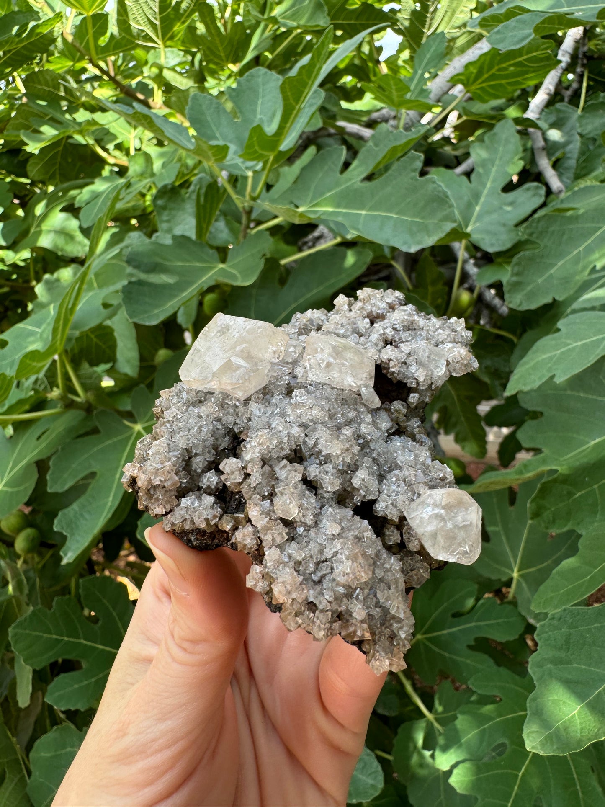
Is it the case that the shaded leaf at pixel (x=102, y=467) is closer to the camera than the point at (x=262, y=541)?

no

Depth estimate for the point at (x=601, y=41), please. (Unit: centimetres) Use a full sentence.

From where the picture was taken, the point at (x=601, y=41) is about 53.8cm away.

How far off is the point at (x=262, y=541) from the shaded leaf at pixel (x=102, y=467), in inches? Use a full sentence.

A string stretched from the shaded leaf at pixel (x=102, y=467) to the point at (x=262, y=541) would measure 7.7in.

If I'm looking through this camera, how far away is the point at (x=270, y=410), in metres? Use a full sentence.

From the lens, the point at (x=270, y=410) is about 0.300m away.

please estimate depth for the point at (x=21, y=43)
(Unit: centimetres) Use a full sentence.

From where the picture was taken, the point at (x=21, y=43) is about 50.0cm away.

